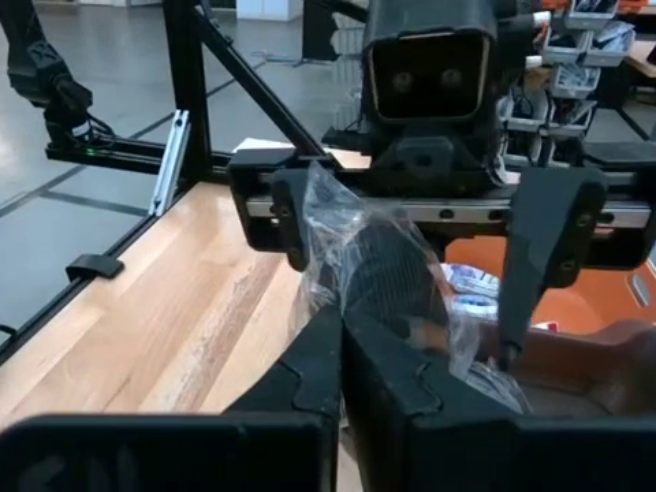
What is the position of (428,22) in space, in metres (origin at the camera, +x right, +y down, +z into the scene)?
(0.037, -0.083, 0.166)

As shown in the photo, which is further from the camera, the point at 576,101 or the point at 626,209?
the point at 576,101

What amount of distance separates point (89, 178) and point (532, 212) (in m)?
2.682

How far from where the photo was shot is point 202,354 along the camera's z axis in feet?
1.261

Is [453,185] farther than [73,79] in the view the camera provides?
No

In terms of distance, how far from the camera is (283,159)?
8.00 inches

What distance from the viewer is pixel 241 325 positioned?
0.416 metres

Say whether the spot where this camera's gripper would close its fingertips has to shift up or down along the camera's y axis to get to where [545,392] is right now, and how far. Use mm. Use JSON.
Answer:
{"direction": "down", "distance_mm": 101}

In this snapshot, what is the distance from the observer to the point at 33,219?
2021 millimetres

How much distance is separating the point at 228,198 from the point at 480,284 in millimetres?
353

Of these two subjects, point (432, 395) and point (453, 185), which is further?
point (453, 185)

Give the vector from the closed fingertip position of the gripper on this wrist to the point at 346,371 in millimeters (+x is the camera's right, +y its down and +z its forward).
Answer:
(2, 6, -21)

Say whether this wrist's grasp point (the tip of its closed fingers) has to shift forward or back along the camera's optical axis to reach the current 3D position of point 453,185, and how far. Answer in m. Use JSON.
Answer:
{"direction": "forward", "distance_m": 0.088}

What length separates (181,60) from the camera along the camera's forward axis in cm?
55.9

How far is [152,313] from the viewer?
0.422 metres

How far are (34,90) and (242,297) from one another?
48.5cm

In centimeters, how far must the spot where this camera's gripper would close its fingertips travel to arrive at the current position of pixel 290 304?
34.1

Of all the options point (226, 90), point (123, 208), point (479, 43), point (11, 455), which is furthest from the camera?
point (226, 90)

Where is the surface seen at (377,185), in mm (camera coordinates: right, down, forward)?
(22, -28, 205)

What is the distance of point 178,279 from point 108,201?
200.8 centimetres

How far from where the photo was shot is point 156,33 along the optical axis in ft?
15.880

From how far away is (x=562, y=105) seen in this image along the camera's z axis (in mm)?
1963

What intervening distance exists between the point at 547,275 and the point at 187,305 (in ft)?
1.142

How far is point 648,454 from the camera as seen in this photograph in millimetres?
37

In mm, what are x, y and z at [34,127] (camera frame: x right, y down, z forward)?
(-2099, -847, 2986)

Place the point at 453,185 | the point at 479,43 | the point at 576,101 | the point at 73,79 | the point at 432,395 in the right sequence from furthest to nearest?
the point at 576,101 > the point at 73,79 > the point at 453,185 > the point at 479,43 > the point at 432,395

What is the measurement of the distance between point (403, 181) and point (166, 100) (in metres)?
3.440
